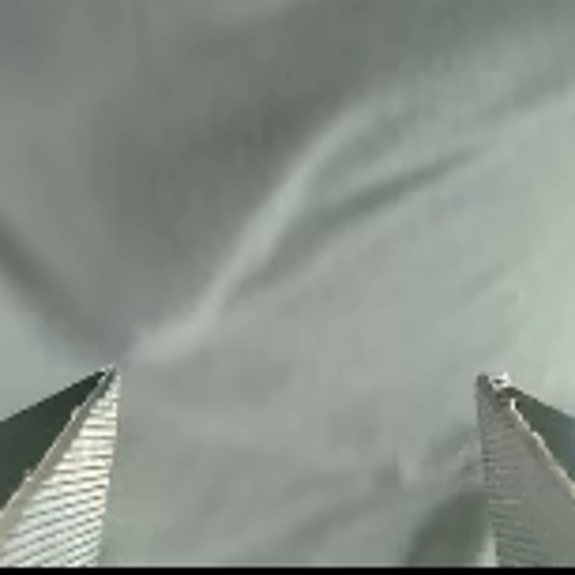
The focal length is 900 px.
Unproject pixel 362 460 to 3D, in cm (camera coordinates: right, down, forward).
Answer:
(2.7, 6.2, 32.2)

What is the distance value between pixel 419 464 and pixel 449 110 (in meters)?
0.160

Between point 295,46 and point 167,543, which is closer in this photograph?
point 295,46

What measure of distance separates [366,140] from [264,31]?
0.153 feet

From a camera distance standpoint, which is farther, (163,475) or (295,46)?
(163,475)

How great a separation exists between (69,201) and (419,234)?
107 mm

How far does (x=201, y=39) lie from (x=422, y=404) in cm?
17.7

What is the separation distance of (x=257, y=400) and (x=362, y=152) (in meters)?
0.085

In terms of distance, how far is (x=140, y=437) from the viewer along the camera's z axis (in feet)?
0.832

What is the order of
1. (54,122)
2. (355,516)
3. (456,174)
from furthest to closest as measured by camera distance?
(355,516)
(456,174)
(54,122)

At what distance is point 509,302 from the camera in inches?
12.01

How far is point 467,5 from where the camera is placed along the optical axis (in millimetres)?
211

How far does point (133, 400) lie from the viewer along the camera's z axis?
0.793ft

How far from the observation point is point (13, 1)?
0.522 feet

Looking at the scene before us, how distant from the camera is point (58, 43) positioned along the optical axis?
6.62 inches

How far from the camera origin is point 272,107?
0.664ft

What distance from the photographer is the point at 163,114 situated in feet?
0.622

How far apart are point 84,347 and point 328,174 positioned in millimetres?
74

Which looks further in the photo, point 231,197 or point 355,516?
point 355,516

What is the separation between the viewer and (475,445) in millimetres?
358

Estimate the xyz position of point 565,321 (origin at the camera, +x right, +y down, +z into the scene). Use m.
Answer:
(0.103, 0.013, 0.332)

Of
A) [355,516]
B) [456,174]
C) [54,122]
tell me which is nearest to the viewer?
[54,122]

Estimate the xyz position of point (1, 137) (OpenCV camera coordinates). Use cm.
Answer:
(-5.5, -2.9, 17.5)
